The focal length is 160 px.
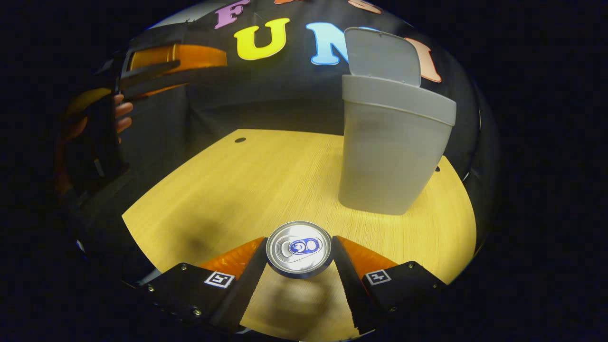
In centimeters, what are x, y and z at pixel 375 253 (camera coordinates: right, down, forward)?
(6.2, 7.5, 10.0)

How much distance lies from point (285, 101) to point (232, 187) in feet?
1.57

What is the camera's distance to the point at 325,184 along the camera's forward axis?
39.2cm

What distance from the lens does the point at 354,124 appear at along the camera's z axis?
21.2 centimetres

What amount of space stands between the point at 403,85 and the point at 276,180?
38.0cm

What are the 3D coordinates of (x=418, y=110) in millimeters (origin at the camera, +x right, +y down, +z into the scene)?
(160, -100, 143)

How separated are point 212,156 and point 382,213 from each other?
2.066 ft

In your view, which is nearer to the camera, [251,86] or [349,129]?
[349,129]

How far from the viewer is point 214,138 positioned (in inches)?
28.70

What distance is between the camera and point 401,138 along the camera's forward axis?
184 mm

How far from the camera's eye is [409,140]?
17.9 centimetres

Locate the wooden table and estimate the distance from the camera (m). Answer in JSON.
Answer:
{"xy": [228, 190], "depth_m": 0.386}

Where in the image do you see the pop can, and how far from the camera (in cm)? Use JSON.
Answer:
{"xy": [299, 248], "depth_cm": 12.4}

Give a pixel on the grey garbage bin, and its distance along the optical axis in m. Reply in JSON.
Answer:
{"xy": [389, 147], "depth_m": 0.202}

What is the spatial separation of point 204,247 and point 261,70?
0.76 metres

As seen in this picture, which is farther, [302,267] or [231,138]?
[231,138]

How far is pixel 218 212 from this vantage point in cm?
32.4

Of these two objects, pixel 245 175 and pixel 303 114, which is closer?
pixel 245 175

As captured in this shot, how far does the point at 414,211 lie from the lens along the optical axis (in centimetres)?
29.4

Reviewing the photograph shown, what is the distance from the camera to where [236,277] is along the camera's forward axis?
0.07m
